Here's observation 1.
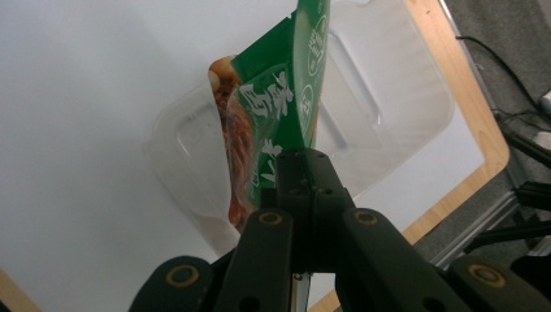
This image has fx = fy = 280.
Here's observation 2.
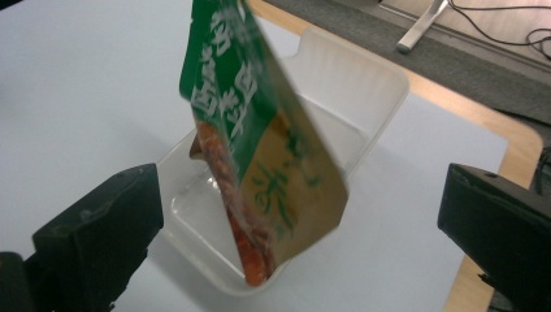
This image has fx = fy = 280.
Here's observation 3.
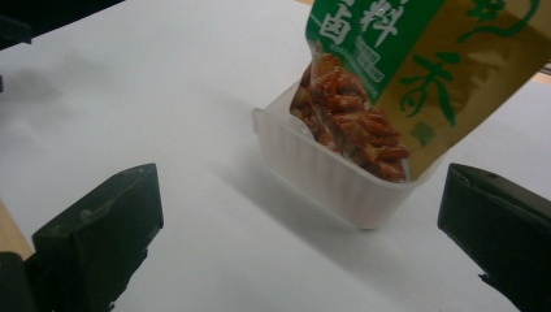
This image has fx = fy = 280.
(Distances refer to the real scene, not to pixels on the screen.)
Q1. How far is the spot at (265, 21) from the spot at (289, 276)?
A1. Somewhere around 16 inches.

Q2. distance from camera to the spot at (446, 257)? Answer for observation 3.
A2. About 9 inches from the camera.

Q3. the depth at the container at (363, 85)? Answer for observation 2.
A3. Depth: 12 inches.

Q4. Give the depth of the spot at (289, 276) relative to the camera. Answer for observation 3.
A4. I'd say 9 inches.

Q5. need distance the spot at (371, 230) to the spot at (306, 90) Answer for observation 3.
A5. My estimate is 6 inches.

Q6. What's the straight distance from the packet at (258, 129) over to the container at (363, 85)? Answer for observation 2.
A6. I get 8 inches.

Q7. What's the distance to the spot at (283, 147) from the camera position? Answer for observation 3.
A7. The spot at (283, 147) sits about 9 inches away.

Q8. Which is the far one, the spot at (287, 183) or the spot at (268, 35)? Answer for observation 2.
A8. The spot at (268, 35) is further away.

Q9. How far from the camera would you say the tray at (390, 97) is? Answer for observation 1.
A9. The tray at (390, 97) sits about 12 inches away.

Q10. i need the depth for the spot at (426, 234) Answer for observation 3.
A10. 9 inches.

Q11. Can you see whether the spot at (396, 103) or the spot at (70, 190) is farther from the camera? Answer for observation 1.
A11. The spot at (396, 103) lies farther out.

